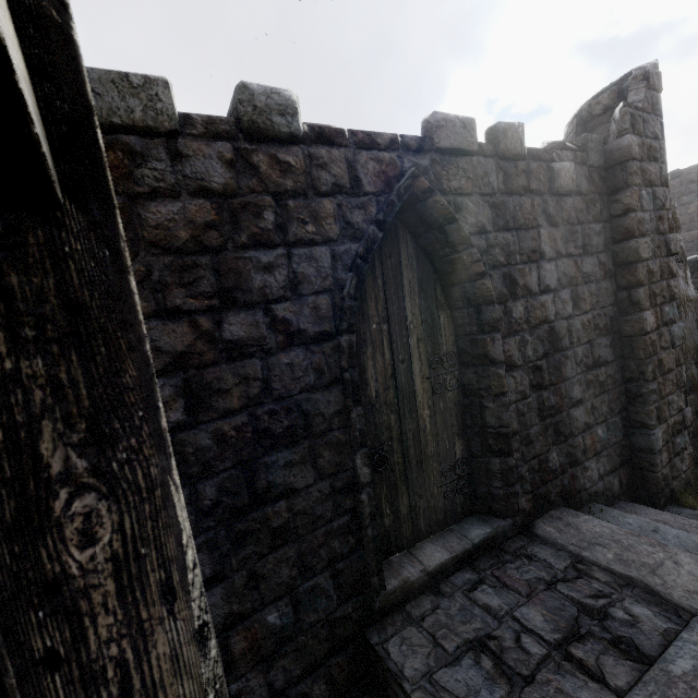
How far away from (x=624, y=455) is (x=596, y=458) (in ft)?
2.47

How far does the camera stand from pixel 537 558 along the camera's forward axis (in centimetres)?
396

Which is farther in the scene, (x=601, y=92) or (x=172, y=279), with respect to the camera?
(x=601, y=92)

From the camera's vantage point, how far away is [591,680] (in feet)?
8.83

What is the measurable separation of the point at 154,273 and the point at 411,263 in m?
2.56

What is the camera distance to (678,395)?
224 inches

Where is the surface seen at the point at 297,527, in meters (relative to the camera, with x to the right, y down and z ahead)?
(-0.45, 1.56, 3.06)

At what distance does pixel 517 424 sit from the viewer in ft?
14.3

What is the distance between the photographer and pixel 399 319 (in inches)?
152

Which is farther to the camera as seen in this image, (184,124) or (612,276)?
(612,276)

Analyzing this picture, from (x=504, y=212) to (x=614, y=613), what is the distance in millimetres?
4195

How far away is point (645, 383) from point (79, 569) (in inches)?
267

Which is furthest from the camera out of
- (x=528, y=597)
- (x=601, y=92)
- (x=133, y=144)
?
(x=601, y=92)

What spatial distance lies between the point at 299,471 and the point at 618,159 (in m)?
6.07

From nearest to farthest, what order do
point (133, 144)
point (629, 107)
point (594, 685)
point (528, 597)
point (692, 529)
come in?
1. point (133, 144)
2. point (594, 685)
3. point (528, 597)
4. point (692, 529)
5. point (629, 107)

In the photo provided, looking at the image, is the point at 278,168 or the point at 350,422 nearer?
the point at 278,168

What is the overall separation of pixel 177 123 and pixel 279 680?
4.45m

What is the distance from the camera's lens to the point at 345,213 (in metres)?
3.12

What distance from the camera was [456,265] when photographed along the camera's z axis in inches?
157

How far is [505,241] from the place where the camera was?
4188 millimetres

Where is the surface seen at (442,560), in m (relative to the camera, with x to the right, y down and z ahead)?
(1.04, 2.35, 3.89)

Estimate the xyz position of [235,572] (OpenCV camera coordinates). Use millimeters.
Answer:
(-907, 1775, 2777)

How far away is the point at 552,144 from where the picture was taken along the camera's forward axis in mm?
4910
